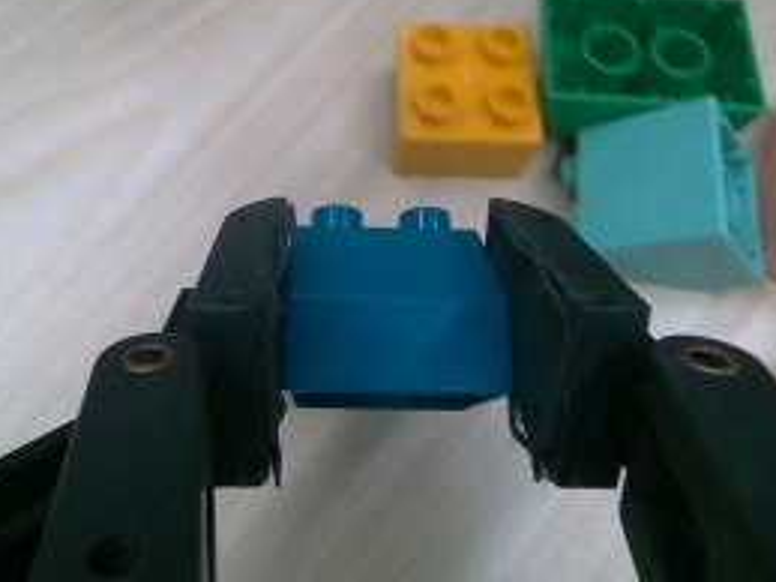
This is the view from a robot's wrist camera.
Before I do anything, I need to know how wide the yellow brick is. (in millimetres)
31 millimeters
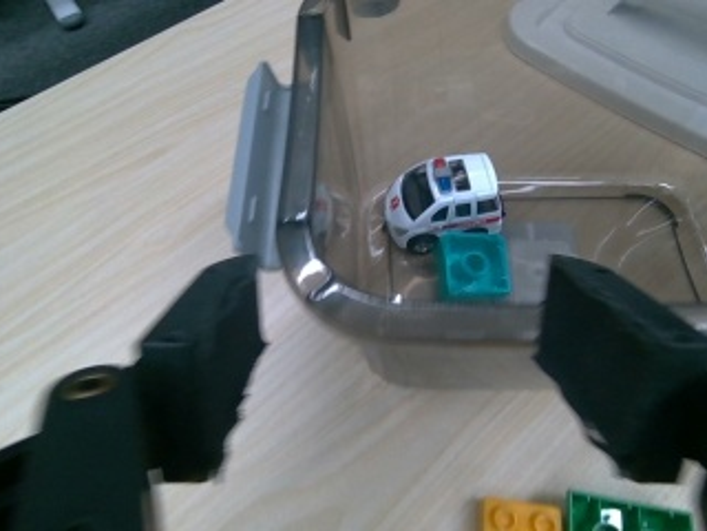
Before I do anything, I need to know how wide the toy car is. (in millimetres)
39 millimeters
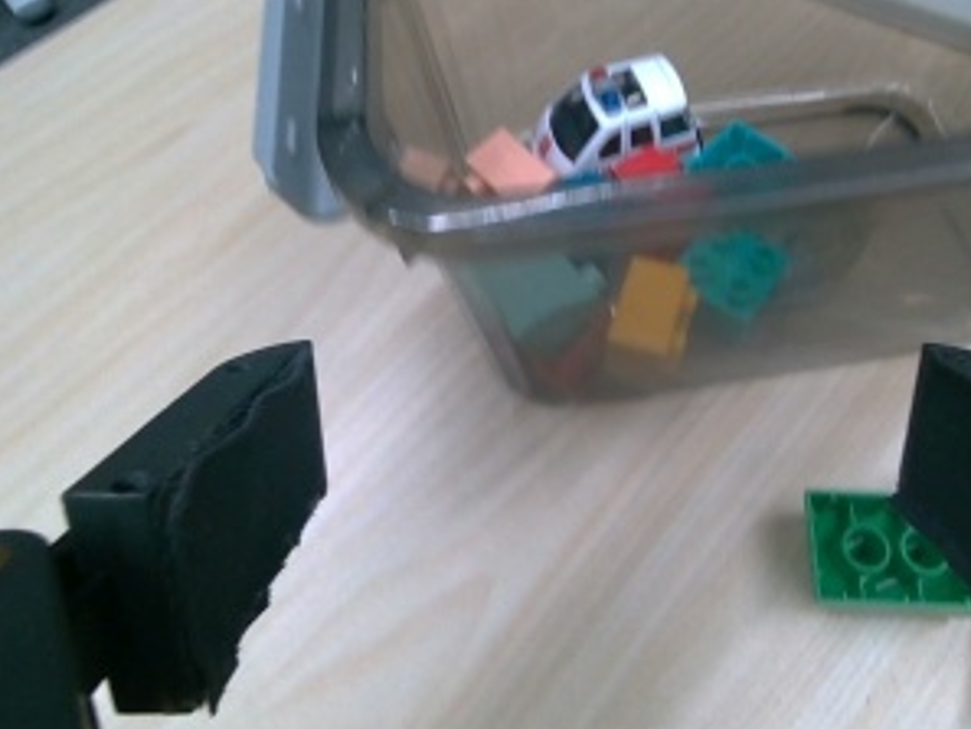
Before I do anything, I need to know how wide the white toy car is. (in millimetres)
36 millimeters
